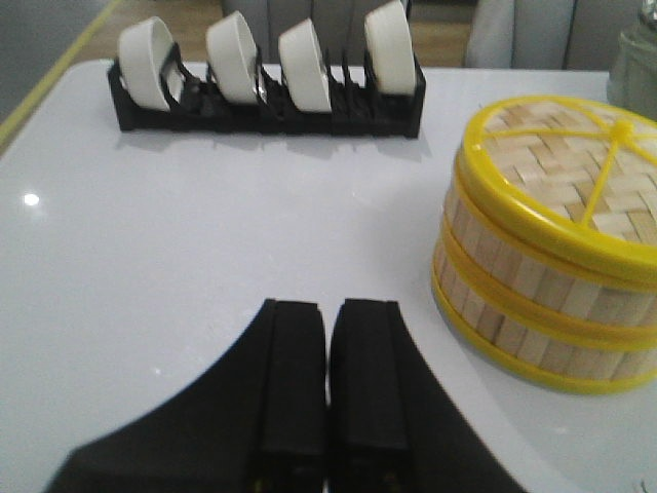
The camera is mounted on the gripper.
Can you estimate how far the surface at (630, 307) is from the surface at (595, 468) (inches)? -> The direct distance between the surface at (595, 468) and the surface at (630, 307) works out to 4.6 in.
Is it more than 50 in from the camera to the surface at (221, 148)? -> no
What's the spatial distance between the surface at (413, 263) and the surface at (215, 442) (inches)? -> distance from the surface at (413, 263) to the surface at (215, 442) is roughly 17.8 in
What's the depth to the surface at (617, 357) (inches)? -> The surface at (617, 357) appears at a camera distance of 14.8 in.
Of the surface at (215, 442) and the surface at (413, 263), which lies nearer to the camera? -> Of the surface at (215, 442) and the surface at (413, 263), the camera is closer to the surface at (215, 442).
How far does the surface at (595, 468) lie from the point of view of this shot (inches)? -> From where the picture was taken, the surface at (595, 468) is about 14.0 in away.
